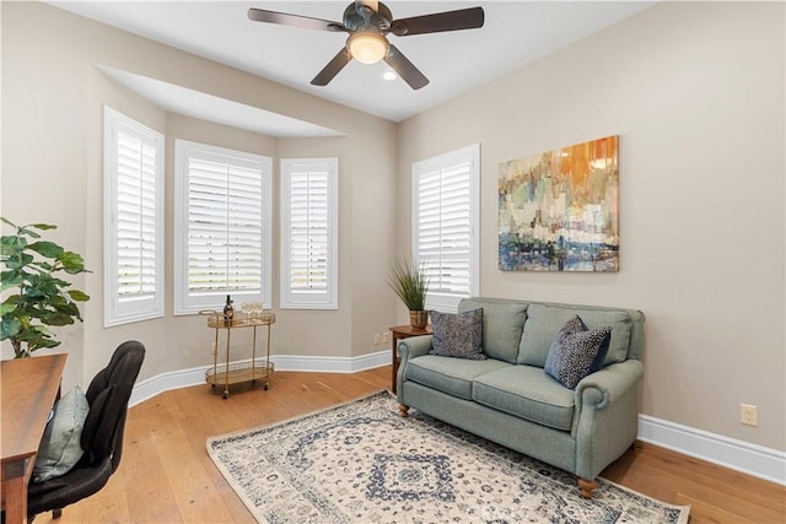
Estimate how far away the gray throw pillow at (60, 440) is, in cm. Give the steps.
Edge pixels: (78, 386), (46, 480)
Physical size: about 35.7 cm
Apparent size = sqrt((78 - 46)^2 + (480 - 386)^2) = 99 px
Focal length: about 390 px
Distance = focal length * physical size / apparent size = 390 * 35.7 / 99 = 140.6 cm
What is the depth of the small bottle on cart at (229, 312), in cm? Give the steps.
Edge pixels: (228, 294), (228, 326)
Physical size: about 31.3 cm
Apparent size = 326 - 294 = 32 px
Distance = focal length * physical size / apparent size = 390 * 31.3 / 32 = 381.5 cm
